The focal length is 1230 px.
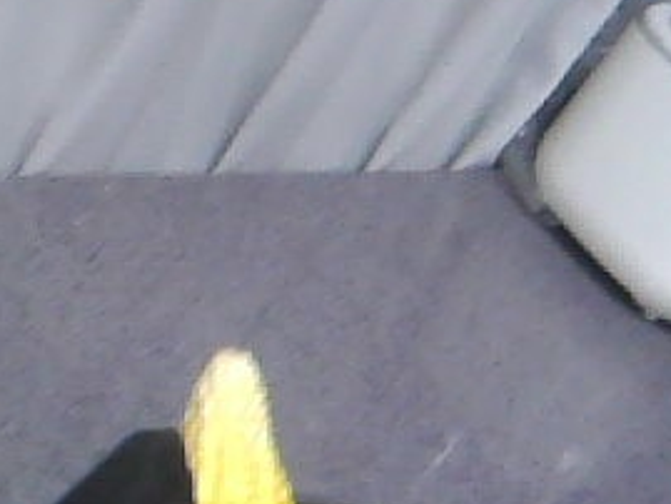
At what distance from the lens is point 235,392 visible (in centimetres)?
32.8

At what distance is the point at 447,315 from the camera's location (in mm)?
752

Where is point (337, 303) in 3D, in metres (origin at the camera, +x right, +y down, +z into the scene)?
(0.001, 0.029, 0.706)

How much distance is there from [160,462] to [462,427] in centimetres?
57.8

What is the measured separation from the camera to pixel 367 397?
0.654m

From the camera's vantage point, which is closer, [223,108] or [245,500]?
[245,500]

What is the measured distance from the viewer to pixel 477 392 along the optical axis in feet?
2.310

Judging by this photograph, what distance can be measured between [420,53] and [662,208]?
0.200m

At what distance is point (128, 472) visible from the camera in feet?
0.345

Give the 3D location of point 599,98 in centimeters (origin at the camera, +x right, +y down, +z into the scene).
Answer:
(19.0, -11.0, 86.2)

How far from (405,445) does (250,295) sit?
0.118 metres

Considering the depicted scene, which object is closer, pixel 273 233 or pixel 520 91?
pixel 273 233

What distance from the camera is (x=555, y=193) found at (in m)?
0.887

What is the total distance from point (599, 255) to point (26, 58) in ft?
1.399

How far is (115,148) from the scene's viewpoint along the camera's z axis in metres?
0.699

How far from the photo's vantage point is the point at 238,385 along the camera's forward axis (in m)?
0.329

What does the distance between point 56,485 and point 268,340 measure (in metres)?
0.160

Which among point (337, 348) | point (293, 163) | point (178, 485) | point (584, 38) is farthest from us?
point (584, 38)

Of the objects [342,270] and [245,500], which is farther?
[342,270]

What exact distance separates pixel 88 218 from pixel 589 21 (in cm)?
39.7

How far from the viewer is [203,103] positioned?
0.724m

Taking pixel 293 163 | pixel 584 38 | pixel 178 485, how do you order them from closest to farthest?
pixel 178 485
pixel 293 163
pixel 584 38

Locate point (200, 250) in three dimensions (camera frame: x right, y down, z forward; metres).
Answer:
(-0.073, -0.001, 0.681)
